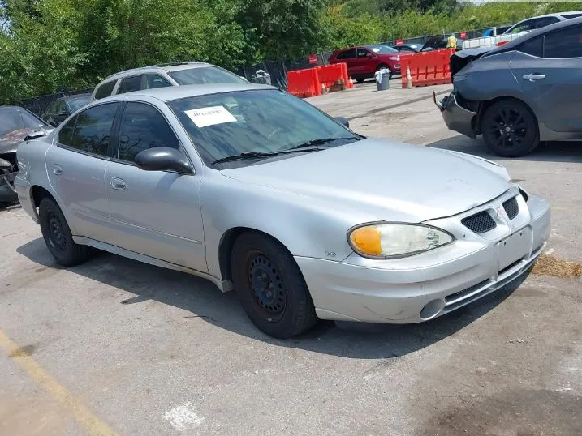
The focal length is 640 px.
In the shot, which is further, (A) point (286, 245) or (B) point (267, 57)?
(B) point (267, 57)

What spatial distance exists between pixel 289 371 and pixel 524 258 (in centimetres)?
167

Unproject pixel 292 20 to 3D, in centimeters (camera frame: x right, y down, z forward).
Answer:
(8, -970, 3135)

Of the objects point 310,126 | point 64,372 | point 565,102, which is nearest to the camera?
point 64,372

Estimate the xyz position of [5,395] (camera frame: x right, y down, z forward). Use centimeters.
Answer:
(-175, 109, 396)

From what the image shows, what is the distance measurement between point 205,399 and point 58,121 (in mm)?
11790

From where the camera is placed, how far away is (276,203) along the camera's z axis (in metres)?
3.89

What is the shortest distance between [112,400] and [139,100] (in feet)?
8.14

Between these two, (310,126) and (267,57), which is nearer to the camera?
(310,126)

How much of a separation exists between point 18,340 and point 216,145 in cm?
206

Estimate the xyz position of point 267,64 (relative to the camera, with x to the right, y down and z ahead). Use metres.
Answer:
(-1.13, -7.42, 30.84)

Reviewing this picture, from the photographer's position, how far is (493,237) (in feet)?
12.3

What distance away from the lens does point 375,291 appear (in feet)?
11.6

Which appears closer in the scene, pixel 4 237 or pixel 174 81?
pixel 4 237

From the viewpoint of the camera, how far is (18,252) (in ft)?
23.8

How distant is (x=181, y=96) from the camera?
5.02 m

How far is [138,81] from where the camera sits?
11.6 metres

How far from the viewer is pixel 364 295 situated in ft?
11.7

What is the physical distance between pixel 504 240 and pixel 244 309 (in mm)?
1749

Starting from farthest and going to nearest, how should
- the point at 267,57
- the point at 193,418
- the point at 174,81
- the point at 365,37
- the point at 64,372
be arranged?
1. the point at 365,37
2. the point at 267,57
3. the point at 174,81
4. the point at 64,372
5. the point at 193,418

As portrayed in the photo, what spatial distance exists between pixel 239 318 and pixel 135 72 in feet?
27.1

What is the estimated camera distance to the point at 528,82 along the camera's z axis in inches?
302

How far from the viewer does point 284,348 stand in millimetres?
4034
